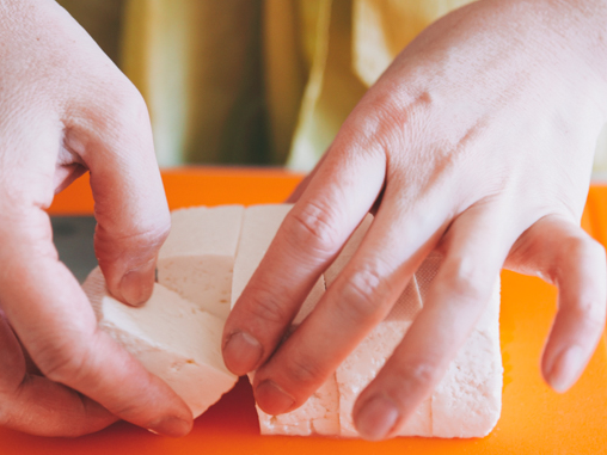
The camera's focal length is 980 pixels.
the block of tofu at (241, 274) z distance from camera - 35.0cm
